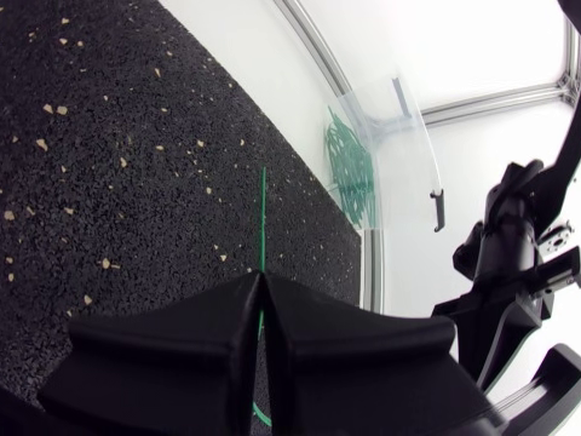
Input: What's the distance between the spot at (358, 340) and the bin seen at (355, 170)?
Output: ~39.5 cm
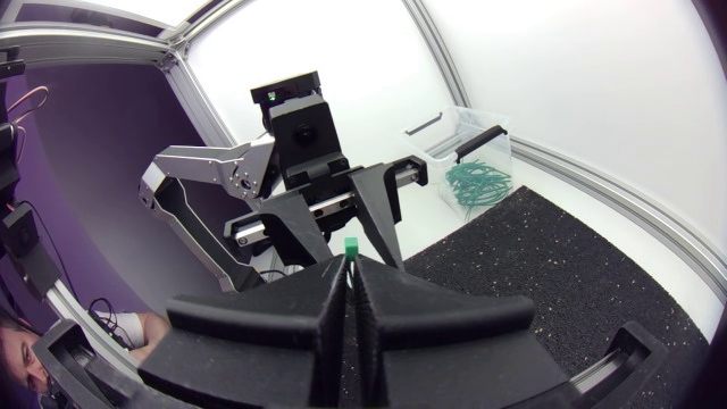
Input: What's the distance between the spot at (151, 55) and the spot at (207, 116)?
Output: ~28.5 cm
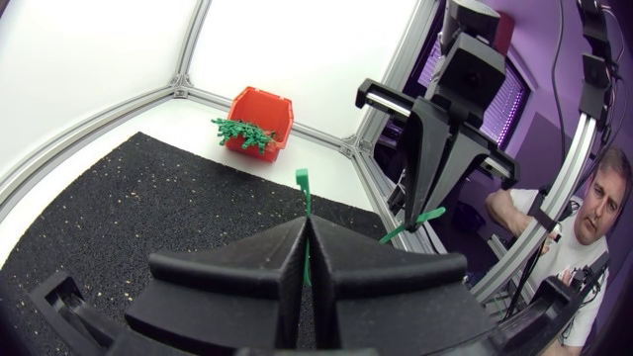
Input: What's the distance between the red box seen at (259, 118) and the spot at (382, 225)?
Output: ~46.1 cm
